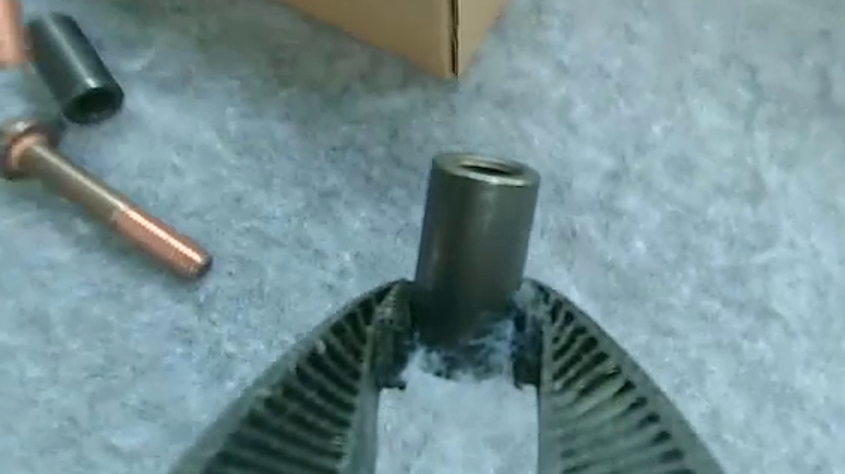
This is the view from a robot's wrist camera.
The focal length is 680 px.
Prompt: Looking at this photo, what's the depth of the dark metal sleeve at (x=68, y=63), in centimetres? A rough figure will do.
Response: 21 cm, roughly.

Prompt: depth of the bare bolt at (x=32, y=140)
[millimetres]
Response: The bare bolt at (x=32, y=140) sits about 199 mm away.

